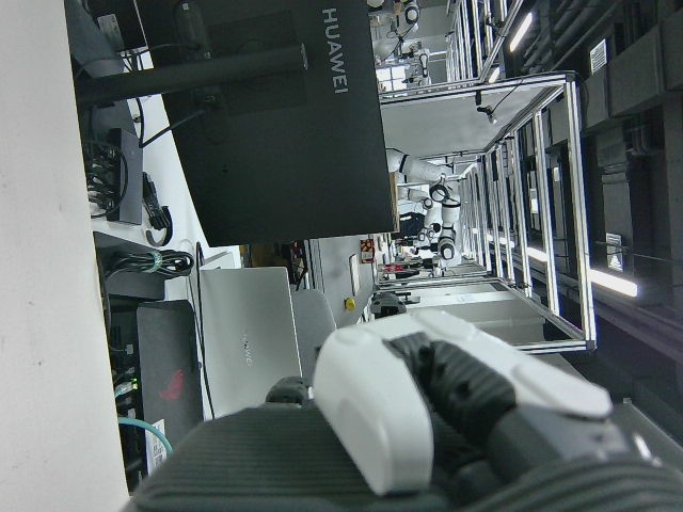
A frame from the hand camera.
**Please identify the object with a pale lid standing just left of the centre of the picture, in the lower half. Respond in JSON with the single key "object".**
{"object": "laptop"}

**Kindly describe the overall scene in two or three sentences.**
The photograph shows an indoor robotics workspace, with the image rotated onto its side. A dark monitor seen from behind, a laptop, and assorted cables and electronics occupy the left side, while white robotic arms and metal framing extend into the background. Parts of a black and white gripper appear blurred in the foreground at the bottom.

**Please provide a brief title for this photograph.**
Sideways View of a Robotics Laboratory

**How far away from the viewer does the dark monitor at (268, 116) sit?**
740 mm.

